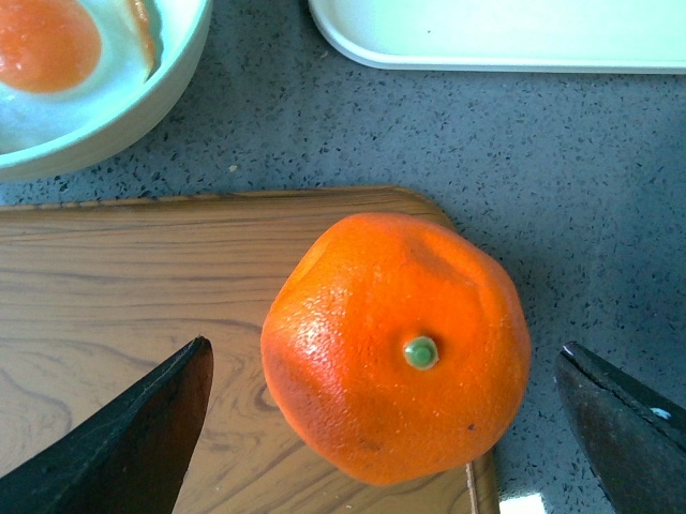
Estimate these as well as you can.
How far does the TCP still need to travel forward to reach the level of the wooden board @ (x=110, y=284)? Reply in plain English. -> The wooden board: 1.9 inches.
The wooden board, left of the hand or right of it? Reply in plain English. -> The wooden board? left.
